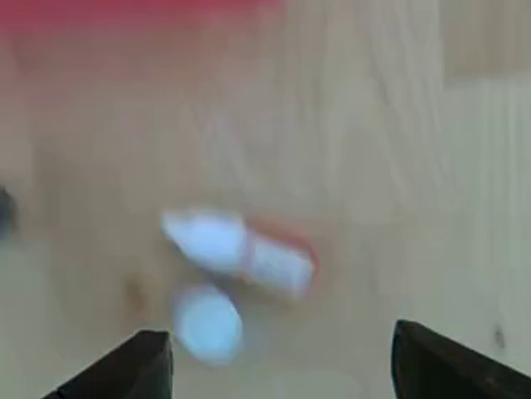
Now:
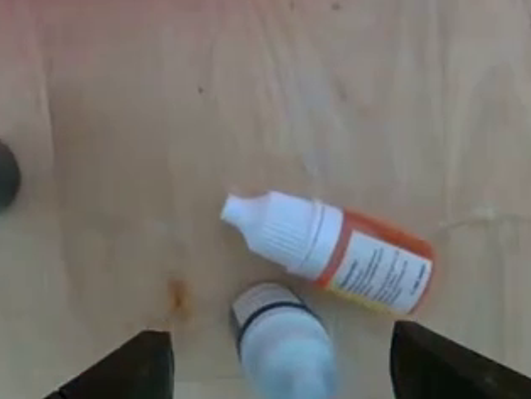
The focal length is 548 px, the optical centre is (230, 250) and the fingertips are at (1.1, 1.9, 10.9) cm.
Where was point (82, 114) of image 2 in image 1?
[57, 163]
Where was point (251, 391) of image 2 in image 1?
[191, 362]
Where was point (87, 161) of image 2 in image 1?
[63, 197]
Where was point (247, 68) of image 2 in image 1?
[177, 125]
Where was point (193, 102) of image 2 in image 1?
[138, 150]
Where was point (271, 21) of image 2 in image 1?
[194, 92]
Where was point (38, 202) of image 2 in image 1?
[28, 229]
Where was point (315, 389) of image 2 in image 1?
[238, 356]
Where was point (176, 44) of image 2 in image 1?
[125, 110]
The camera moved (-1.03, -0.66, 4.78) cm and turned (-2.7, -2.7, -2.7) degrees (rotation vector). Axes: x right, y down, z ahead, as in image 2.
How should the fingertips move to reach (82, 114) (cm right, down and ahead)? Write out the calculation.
Match in image 1: (57, 163)
Lens distortion: small, but the shift is too small to rely on once the turn is undone
Depth by eye ≈ 12.1 cm
Right of the camera = (x − centre x) × depth ÷ focal length = (82 − 230) × 12.1 ÷ 548 = -3.3 cm
Down from the camera = (y − centre y) × depth ÷ focal length = (114 − 250) × 12.1 ÷ 548 = -3.0 cm
From the fingertips = (right, down, depth) − fingertips = (-3.3, -3.0, 12.1) − (1.1, 1.9, 10.9) = (-4.4, -4.9, 1.2) cm
Would closing now pinch that exact spot? no
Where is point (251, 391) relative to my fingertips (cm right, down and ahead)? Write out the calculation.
Match in image 1: (191, 362)
Lens distortion: small
Without the rotation = (191, 362) rotated by (2.7, 2.7, 2.7) degrees = (213, 334)
Shift in y = 334 − 391 = -57 px
Pixels from centre = 334 − 250 = 84 px
Depth = (focal length × move down − pixels from centre × move ahead) ÷ shift = (548 × (-0.66) − 84 × 4.78) ÷ (-57) = (-361.68 − 401.52) ÷ (-57) = -763.2 ÷ (-57) = 13.4 cm
Right of the camera = (x − centre x) × depth ÷ focal length = (251 − 230) × 13.4 ÷ 548 = 0.5 cm
Down from the camera = (y − centre y) × depth ÷ focal length = (391 − 250) × 13.4 ÷ 548 = 3.4 cm
From the fingertips = (right, down, depth) − fingertips = (0.5, 3.4, 13.4) − (1.1, 1.9, 10.9) = (-0.6, 1.5, 2.5) cm
Would closing now pinch that exact spot? no
